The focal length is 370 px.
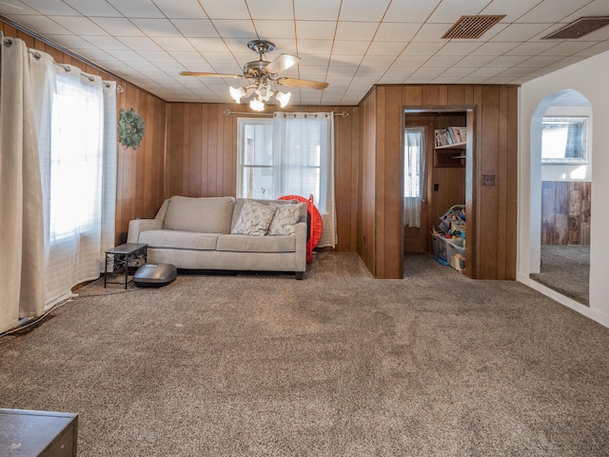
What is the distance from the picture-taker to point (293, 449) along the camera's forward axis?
1.53 meters

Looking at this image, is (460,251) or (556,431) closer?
(556,431)

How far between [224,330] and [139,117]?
3.40m

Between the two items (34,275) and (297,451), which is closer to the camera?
(297,451)

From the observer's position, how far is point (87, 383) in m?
2.02

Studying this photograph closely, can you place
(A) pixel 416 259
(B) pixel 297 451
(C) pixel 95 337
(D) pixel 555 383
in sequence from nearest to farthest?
(B) pixel 297 451, (D) pixel 555 383, (C) pixel 95 337, (A) pixel 416 259

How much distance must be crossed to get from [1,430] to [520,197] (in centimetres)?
491

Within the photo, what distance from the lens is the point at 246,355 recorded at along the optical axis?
239cm

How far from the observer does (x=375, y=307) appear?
3.41 m

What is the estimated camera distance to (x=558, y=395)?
1953 mm

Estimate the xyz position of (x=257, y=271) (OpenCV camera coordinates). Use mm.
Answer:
(-607, 558, 4723)

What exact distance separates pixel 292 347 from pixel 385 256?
7.63 ft

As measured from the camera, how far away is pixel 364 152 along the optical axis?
529 centimetres

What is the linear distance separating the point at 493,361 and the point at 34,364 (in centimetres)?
285

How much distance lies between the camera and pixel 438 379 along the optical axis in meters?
2.12

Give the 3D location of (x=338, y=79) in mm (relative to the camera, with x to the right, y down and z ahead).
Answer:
(398, -1756, 4324)

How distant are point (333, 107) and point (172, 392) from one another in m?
4.97

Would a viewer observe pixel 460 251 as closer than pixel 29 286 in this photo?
No

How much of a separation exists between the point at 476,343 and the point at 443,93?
308 cm

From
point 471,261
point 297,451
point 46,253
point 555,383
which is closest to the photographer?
point 297,451

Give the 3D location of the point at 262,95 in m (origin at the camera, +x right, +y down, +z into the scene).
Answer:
(-0.38, -1.18, 3.25)

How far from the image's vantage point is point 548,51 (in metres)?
3.29

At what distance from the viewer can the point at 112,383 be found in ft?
6.66
